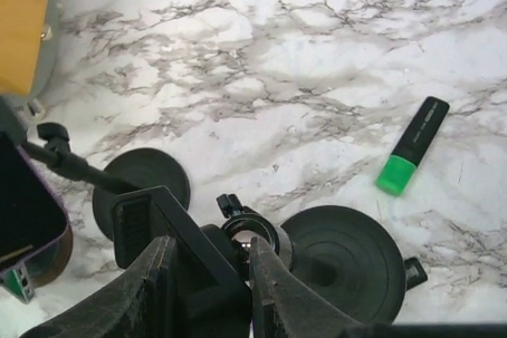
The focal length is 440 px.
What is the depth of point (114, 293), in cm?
9.4
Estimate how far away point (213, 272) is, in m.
0.138
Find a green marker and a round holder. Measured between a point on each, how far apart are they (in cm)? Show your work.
Green marker: at (403, 161), depth ≈ 41.2 cm
Round holder: at (346, 258), depth ≈ 33.5 cm
Difference across the image ≈ 10.9 cm
Depth difference = 41.2 - 33.5 = 7.7 cm
Straight-line distance = √(difference across the image² + depth difference²) = √(10.9² + 7.7²) = 13.3 cm
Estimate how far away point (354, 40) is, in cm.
47.7
